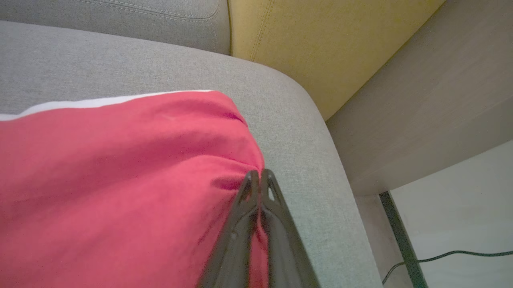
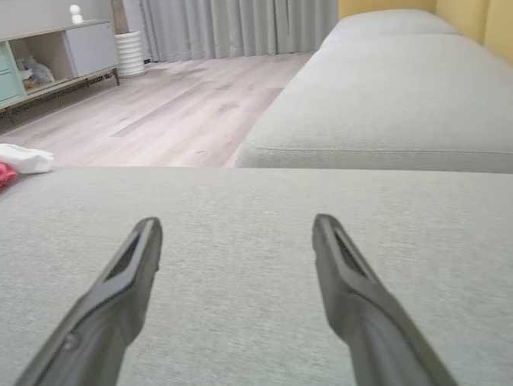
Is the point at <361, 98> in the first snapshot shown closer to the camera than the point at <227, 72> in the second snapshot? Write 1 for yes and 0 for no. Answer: 1
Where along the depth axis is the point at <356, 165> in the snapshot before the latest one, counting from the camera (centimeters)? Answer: around 49.7 centimeters
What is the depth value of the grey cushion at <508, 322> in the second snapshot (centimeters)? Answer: around 21.9 centimeters
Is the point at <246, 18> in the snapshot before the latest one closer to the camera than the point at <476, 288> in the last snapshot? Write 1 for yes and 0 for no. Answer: 0
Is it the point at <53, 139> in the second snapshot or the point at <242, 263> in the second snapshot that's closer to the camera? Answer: the point at <242, 263> in the second snapshot
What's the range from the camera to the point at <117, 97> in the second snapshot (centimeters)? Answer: around 261.9 centimeters
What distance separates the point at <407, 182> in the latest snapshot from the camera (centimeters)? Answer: around 38.8 centimeters
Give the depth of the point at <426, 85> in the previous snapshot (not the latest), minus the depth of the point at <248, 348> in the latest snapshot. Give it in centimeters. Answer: 13.9 centimeters
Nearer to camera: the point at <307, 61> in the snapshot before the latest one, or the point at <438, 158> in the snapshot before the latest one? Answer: the point at <307, 61> in the snapshot before the latest one
